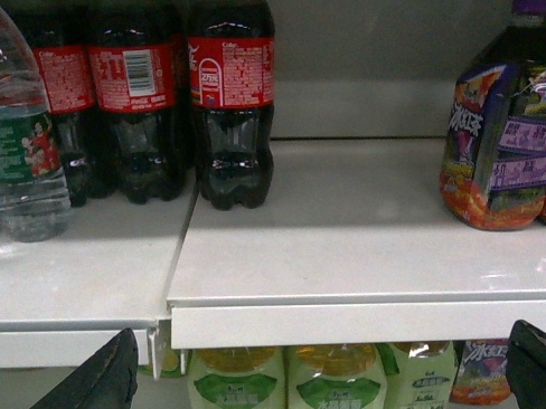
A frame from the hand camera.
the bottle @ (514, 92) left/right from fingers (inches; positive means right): +7
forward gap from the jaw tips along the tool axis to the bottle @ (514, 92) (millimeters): 291
